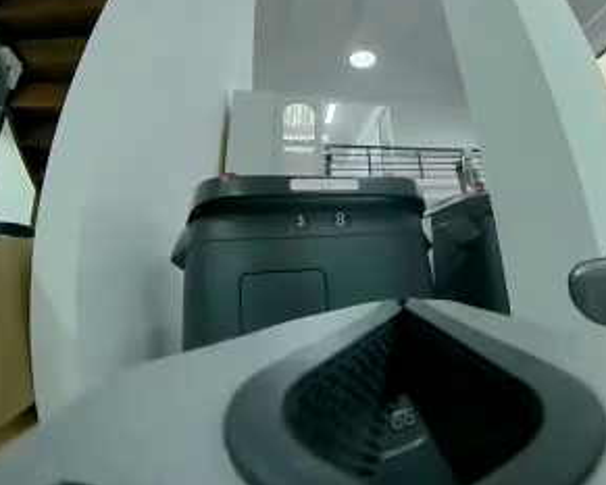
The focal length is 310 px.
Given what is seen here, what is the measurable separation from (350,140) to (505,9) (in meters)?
5.63

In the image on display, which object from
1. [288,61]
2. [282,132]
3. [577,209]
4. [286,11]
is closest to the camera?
[577,209]

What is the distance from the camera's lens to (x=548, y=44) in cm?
37.4

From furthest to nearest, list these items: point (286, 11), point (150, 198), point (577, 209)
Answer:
1. point (286, 11)
2. point (150, 198)
3. point (577, 209)

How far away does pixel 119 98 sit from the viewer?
0.56 metres

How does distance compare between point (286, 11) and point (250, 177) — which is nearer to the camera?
point (250, 177)

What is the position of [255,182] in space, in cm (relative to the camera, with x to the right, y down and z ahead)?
(-8.6, -10.3, 56.2)

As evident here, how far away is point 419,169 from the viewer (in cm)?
539.9

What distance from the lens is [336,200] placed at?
1.982 feet

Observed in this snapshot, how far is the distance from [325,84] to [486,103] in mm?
5931

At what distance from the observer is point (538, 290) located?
47.0cm

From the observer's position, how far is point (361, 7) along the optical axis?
403.4cm

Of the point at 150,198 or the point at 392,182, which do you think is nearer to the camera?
the point at 392,182

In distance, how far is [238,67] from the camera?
2010 mm

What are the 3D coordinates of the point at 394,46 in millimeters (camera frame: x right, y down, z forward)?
(1524, -3485, 4727)

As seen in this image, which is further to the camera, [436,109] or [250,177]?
[436,109]

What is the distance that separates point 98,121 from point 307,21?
514.5cm

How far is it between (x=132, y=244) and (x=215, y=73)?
102.2 cm

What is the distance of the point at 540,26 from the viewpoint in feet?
1.24

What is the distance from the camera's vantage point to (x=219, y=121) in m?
1.56

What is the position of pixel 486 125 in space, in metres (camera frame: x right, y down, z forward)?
(0.381, -0.235, 0.552)

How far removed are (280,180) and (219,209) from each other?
134 mm

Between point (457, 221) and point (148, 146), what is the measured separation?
2.813ft
